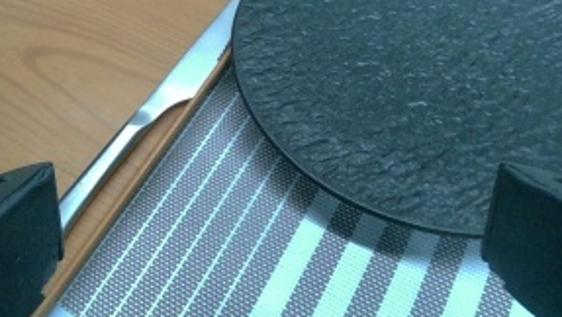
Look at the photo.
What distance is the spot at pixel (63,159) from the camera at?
209 mm
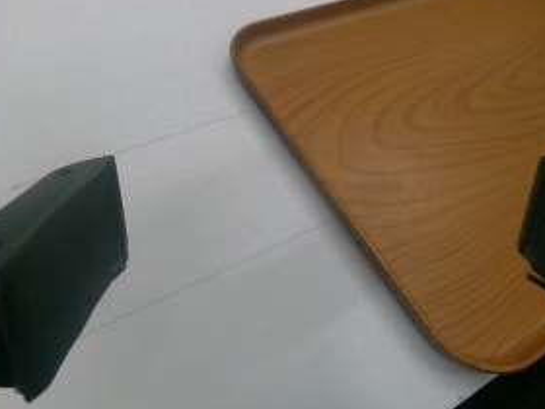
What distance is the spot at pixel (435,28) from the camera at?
330 mm
